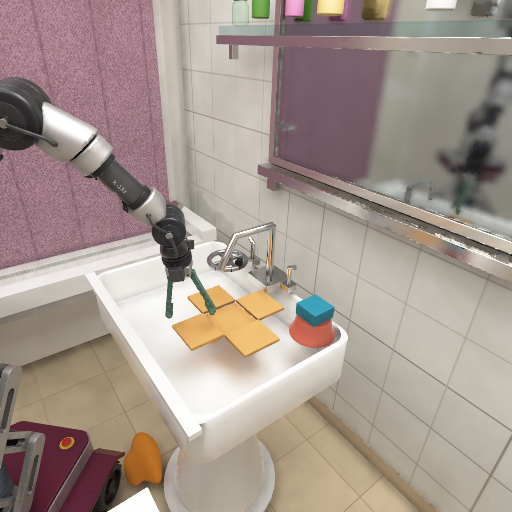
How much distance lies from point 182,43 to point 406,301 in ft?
5.377

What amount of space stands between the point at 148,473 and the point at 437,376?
1131 millimetres

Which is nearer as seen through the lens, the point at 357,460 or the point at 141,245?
the point at 357,460

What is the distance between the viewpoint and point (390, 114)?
1099 mm

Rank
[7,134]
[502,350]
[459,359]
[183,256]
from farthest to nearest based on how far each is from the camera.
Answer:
[459,359], [502,350], [183,256], [7,134]

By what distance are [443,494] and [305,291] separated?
0.871m

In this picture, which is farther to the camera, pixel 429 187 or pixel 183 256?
pixel 429 187

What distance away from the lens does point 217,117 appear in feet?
6.047

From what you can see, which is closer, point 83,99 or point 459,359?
point 459,359

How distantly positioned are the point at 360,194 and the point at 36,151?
1.379m

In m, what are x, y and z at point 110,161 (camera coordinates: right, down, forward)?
(-0.275, -0.179, 0.721)

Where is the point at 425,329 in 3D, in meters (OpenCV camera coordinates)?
(0.536, 0.233, 1.206)

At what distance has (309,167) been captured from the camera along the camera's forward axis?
4.669 feet

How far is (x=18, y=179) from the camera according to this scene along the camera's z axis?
5.433 ft

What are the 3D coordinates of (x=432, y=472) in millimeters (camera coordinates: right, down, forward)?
(622, 763, 1344)

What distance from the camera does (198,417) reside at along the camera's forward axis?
76.1cm

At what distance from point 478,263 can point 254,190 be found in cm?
103.1

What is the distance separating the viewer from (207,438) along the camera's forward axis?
0.782 meters

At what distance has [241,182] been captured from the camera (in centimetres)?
182.7

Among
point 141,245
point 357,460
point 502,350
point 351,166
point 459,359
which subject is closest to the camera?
point 502,350

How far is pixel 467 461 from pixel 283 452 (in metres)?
0.721

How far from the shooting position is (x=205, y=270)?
146.5 centimetres

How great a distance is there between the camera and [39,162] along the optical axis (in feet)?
5.503
